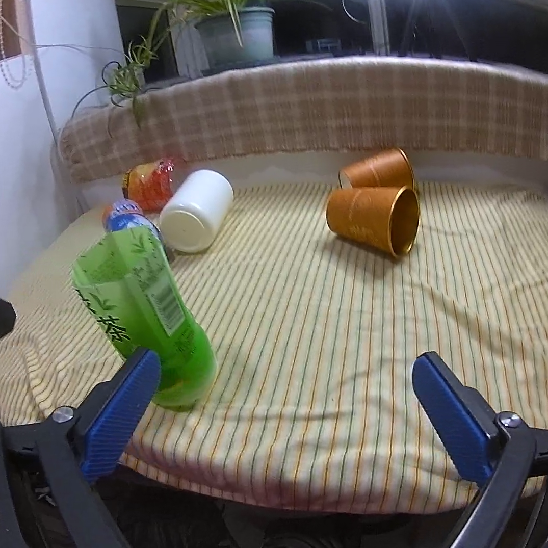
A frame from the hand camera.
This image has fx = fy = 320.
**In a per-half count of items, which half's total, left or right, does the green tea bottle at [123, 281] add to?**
left

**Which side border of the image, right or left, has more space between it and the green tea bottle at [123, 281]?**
right

